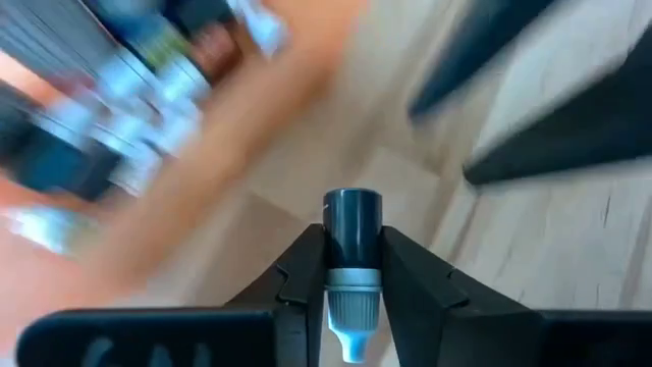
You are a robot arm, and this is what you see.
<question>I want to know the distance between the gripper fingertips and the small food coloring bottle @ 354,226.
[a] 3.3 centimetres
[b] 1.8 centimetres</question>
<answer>b</answer>
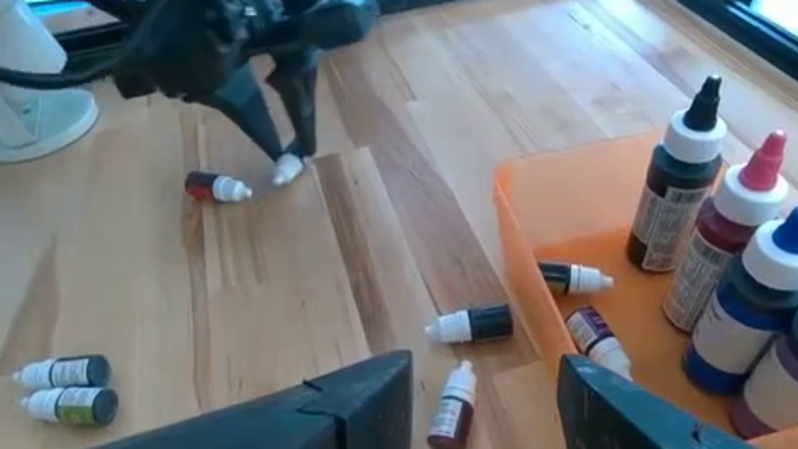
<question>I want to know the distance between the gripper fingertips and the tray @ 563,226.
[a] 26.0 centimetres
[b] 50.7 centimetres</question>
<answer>a</answer>
